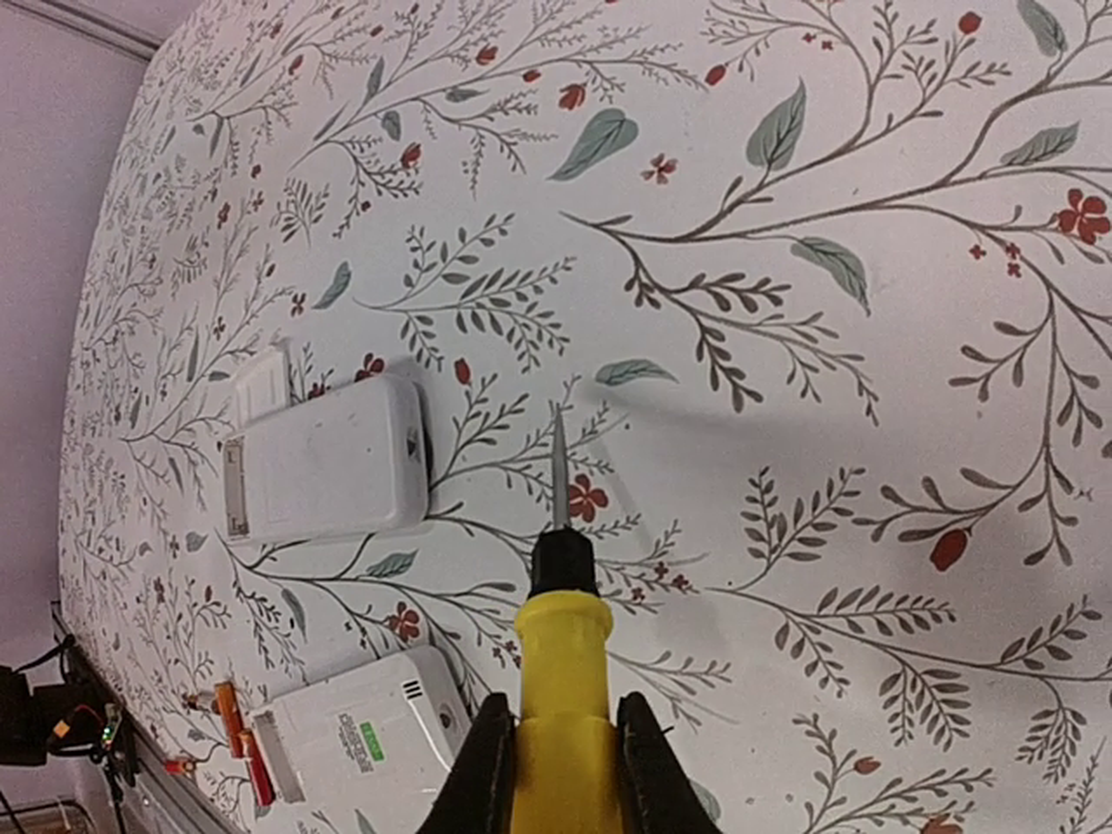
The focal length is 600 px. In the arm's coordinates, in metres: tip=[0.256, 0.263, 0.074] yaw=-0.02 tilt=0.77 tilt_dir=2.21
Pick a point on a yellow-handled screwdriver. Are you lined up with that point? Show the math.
Yellow-handled screwdriver: at (560, 626)
Where the gripper would land if it went straight down: (567, 717)
Error right in the picture ≈ -0.002 m
Error up in the picture ≈ 0.016 m
Picture right, in the arm's axes = (cos(yaw), sin(yaw)) = (cos(-0.02), sin(-0.02)) = (1.000, -0.020)
Picture up, in the arm's axes = (-sin(yaw), cos(yaw)) = (0.020, 1.000)
Move = error right × picture right + error up × picture up = -0.002 × (1.000, -0.020) + 0.016 × (0.020, 1.000) = (-0.002, 0.016) m
Goal = tip + move = (0.256, 0.263) + (-0.002, 0.016) = (0.254, 0.279) m
Length of the move = √((-0.002)² + 0.016²) = 0.016 m
Lined up (within 0.02 m)? 0.016 < 0.02, so yes
